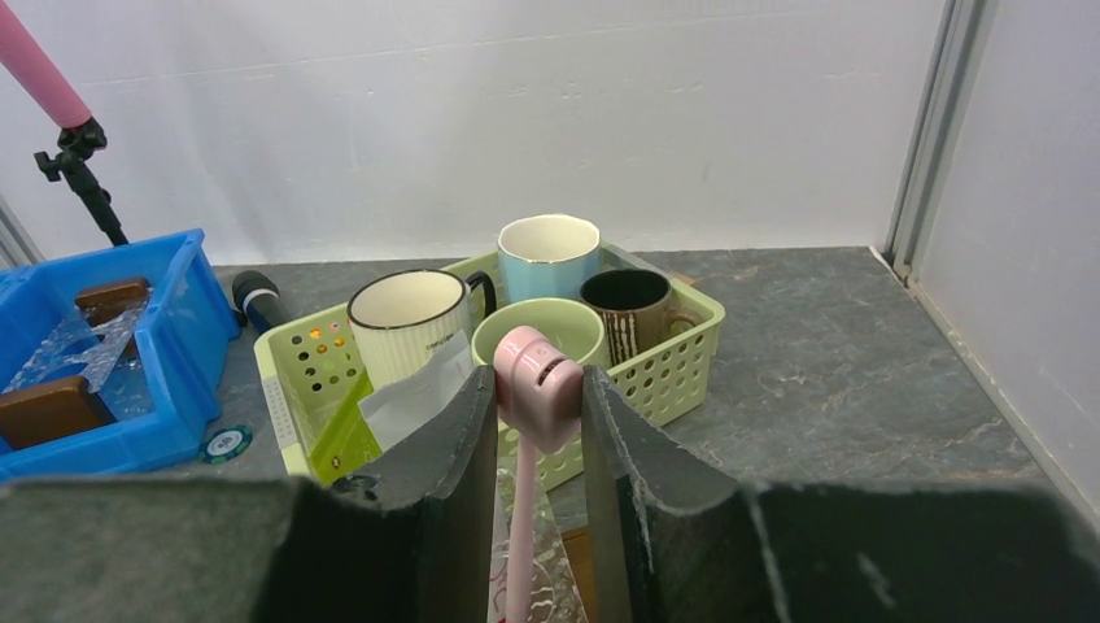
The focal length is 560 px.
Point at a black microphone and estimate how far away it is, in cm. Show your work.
Position in the image: (257, 299)
Endpoints: (238, 308), (277, 291)
Size in the image = sqrt((277 - 238)**2 + (308 - 291)**2) = 43 px
True size ~ 4.3 cm
Depth = focal length * true size / size in the image = 560 * 4.3 / 43 = 56.0 cm
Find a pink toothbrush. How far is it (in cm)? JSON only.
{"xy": [540, 377], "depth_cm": 13.4}
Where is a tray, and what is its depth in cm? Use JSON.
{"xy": [308, 356], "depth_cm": 45.1}
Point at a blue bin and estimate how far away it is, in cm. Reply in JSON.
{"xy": [184, 330], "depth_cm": 47.3}
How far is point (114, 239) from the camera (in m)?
0.58
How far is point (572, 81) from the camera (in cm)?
59.3
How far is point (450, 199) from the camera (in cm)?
68.7
